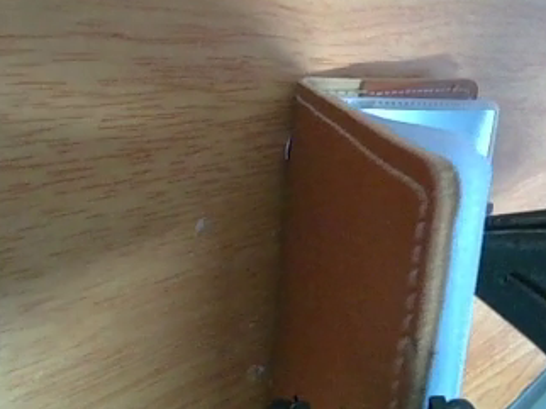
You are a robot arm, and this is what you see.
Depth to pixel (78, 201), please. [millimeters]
I'd say 116 millimeters.
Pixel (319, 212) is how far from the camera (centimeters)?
Roughly 13.1 centimeters from the viewpoint.
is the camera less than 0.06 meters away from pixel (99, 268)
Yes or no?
no
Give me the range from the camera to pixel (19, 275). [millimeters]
Close to 111 millimeters.
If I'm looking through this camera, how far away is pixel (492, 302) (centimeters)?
About 18.8 centimeters from the camera.
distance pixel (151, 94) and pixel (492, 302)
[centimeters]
roughly 11.9 centimeters
